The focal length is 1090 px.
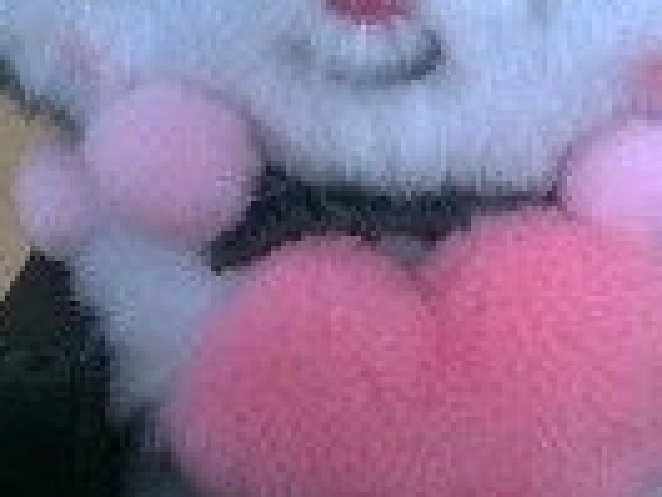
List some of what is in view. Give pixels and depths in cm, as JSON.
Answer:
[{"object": "pink heart", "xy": [438, 414], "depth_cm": 6.3}]

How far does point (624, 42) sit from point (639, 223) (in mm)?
11

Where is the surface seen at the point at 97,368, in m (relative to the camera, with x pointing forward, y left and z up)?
(0.077, 0.016, -0.008)

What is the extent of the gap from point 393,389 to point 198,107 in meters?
0.021

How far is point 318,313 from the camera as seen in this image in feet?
0.216

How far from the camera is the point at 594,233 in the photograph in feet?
0.221

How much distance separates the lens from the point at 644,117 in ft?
0.221

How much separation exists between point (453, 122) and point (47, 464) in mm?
35

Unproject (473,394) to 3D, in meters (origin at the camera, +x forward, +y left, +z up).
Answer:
(0.063, -0.008, -0.008)

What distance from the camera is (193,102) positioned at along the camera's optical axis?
66mm

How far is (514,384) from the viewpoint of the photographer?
0.207 ft

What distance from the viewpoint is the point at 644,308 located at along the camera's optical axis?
0.215 feet

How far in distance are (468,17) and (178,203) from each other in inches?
0.82

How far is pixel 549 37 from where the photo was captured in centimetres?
6.4

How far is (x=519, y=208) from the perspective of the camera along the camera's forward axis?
0.069 meters
